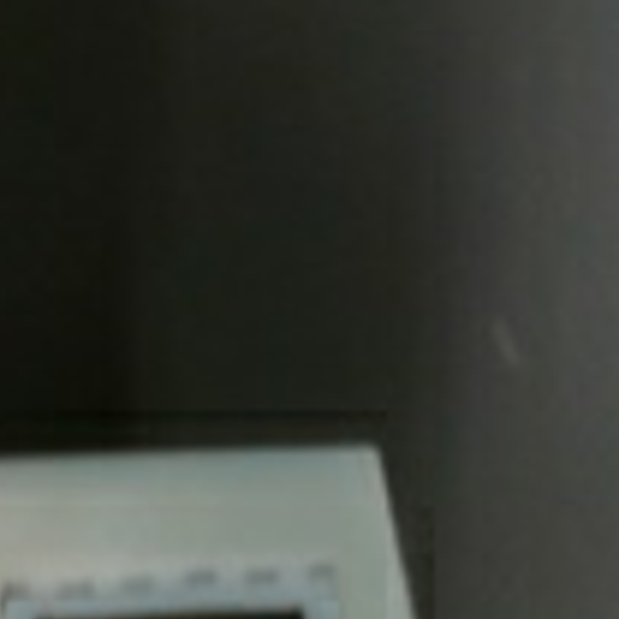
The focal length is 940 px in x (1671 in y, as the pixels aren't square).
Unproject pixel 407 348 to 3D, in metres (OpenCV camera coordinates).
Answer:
(0.013, 0.003, 0.126)

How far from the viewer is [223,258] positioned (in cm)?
12.0

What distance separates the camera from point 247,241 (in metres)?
0.120

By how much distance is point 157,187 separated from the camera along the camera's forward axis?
0.117 metres

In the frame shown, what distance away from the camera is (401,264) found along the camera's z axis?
0.124 metres

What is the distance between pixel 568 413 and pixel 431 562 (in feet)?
0.072

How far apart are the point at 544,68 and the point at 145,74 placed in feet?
0.166

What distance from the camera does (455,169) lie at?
0.123 m

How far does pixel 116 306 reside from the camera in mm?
118

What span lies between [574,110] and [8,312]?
0.242ft

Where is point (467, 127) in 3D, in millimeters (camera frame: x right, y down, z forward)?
(20, -13, 123)

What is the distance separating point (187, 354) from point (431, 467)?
1.36 inches

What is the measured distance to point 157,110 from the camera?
116 millimetres

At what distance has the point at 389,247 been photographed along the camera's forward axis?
123mm

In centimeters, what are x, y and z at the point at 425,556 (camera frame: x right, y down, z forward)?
(1.6, 1.9, 13.0)

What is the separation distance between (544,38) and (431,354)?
0.027 m

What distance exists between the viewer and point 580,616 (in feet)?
0.445

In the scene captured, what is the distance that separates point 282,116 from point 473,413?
3.5 cm
